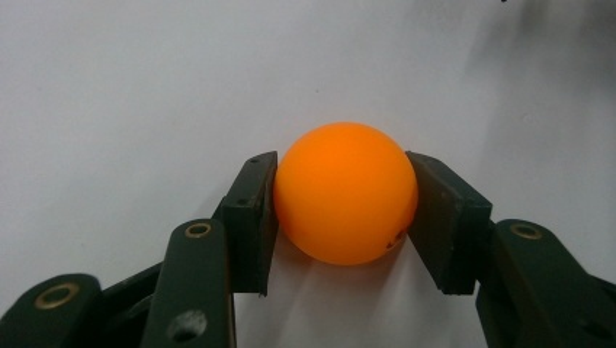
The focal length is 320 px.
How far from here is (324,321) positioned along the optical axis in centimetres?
9.3

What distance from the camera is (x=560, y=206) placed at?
0.112 meters

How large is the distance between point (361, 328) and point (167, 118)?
106 millimetres

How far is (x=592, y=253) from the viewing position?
10.4 centimetres

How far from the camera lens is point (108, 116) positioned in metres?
0.128

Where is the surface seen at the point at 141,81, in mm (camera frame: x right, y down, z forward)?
(-73, -41, 138)

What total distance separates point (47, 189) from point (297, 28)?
12.6 cm

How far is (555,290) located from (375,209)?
33mm

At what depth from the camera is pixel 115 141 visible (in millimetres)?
122

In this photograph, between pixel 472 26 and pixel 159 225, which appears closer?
pixel 159 225

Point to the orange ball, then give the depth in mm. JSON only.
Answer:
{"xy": [345, 193], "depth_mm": 67}

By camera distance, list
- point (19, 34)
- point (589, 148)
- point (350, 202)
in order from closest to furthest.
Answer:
point (350, 202)
point (589, 148)
point (19, 34)

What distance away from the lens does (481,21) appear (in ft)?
0.536

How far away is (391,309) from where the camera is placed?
0.309ft

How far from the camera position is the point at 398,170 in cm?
7.2

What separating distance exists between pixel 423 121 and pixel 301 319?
9.0 centimetres

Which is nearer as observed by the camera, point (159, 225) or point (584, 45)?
point (159, 225)

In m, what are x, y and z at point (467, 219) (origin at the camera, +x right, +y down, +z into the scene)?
(0.035, 0.010, 0.068)
